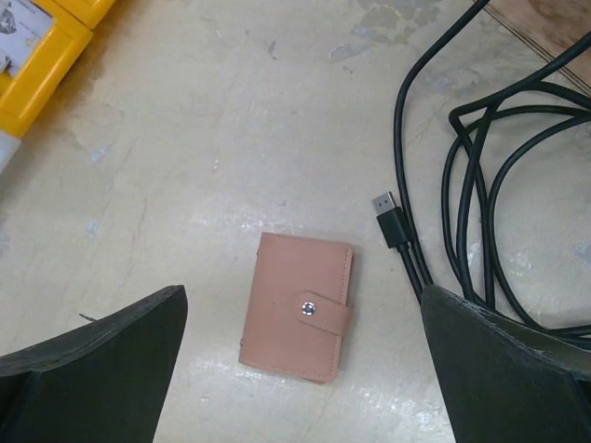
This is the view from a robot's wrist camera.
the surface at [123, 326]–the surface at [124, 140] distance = 12.7 in
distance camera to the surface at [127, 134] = 15.0 in
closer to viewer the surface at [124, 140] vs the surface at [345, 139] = the surface at [345, 139]
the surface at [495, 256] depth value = 11.0 in
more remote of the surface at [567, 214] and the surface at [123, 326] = the surface at [567, 214]
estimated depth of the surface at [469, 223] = 11.7 in
